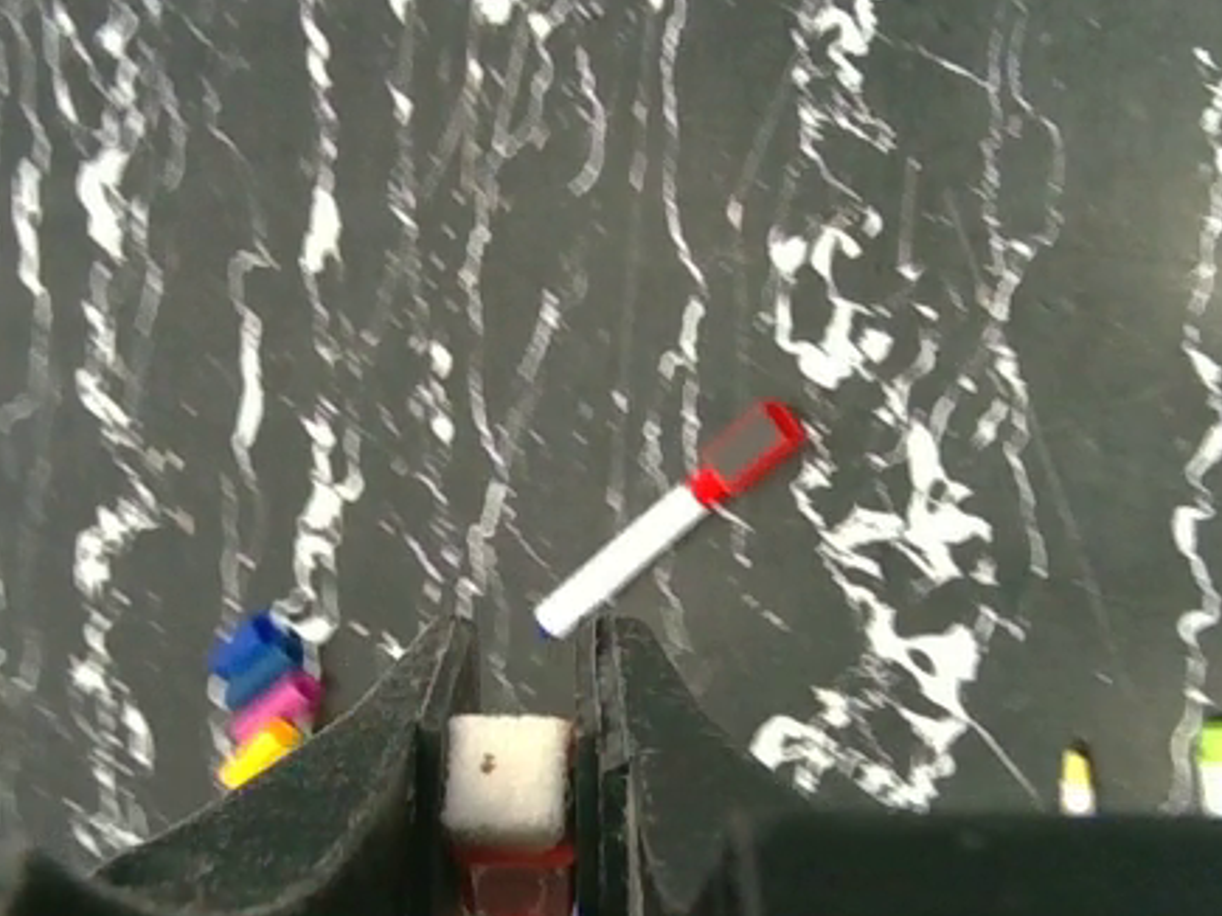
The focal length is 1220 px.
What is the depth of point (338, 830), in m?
0.081
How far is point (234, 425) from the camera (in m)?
0.453
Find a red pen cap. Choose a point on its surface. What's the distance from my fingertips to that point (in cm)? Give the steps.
Where the fingertips would meet: at (529, 639), depth ~ 14.9 cm
Red pen cap: at (765, 436), depth ~ 32.1 cm
Forward = object depth - fingertip depth = 32.1 - 14.9 = 17.2 cm
Right of the fingertips ~ 5.3 cm
Down from the fingertips ~ -3.3 cm
Distance = sqrt(forward**2 + right**2 + down**2) = sqrt(17.2**2 + 5.3**2 + (-3.3)**2) = 18.3 cm
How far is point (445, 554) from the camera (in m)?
0.401
